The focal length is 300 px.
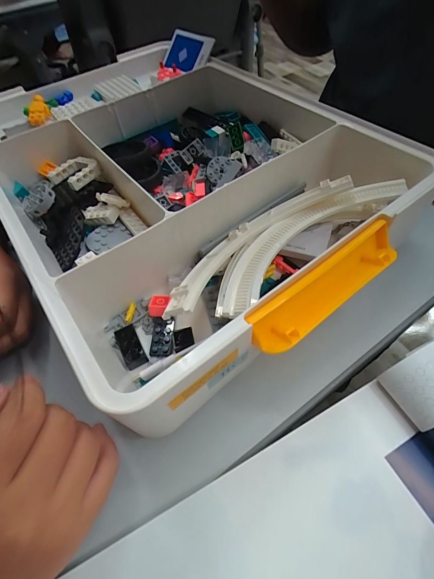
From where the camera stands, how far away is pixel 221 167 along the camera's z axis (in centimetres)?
30.8

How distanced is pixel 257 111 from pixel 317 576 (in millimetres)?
431

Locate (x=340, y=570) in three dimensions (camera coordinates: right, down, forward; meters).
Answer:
(0.066, 0.148, 0.161)

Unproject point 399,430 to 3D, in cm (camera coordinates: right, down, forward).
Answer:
(11.9, 9.1, 19.5)

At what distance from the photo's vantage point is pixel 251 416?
21.3 centimetres

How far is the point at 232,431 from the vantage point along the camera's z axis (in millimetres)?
208

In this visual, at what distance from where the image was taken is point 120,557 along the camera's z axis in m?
0.169

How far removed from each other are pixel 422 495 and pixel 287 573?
8.9 cm

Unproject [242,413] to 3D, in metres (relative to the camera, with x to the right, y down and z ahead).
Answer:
(0.018, 0.088, 0.214)

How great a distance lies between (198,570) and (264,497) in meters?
0.050

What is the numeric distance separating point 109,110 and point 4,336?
26.9 centimetres

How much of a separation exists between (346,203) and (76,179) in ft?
0.826

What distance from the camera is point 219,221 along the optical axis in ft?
0.835

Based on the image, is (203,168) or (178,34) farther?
(178,34)

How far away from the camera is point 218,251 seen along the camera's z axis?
25.0 centimetres

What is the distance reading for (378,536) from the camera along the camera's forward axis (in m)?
0.166

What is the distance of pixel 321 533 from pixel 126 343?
0.553ft

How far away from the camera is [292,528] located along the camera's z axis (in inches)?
6.79

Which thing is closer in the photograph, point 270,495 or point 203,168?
point 270,495

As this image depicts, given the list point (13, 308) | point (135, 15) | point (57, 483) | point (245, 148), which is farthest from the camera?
point (135, 15)

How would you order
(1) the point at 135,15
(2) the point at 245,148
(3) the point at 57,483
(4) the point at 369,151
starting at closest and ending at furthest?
1. (3) the point at 57,483
2. (4) the point at 369,151
3. (2) the point at 245,148
4. (1) the point at 135,15

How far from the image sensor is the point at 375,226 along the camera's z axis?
8.09 inches

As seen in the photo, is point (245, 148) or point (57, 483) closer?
point (57, 483)
